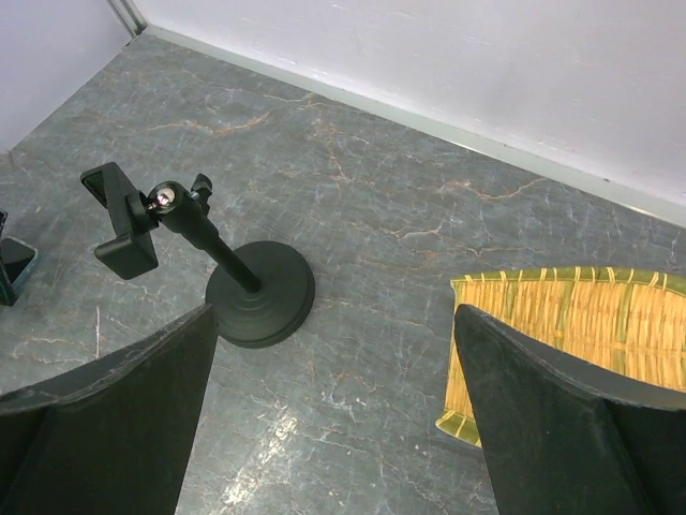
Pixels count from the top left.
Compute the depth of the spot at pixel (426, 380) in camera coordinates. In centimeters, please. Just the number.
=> 35.7
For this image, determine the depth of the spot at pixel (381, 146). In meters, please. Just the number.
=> 0.485
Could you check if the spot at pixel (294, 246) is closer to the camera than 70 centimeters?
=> Yes.
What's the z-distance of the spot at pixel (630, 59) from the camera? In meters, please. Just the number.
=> 0.327
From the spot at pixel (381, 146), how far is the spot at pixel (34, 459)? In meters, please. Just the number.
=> 0.462
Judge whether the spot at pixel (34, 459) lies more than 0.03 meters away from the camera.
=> Yes.
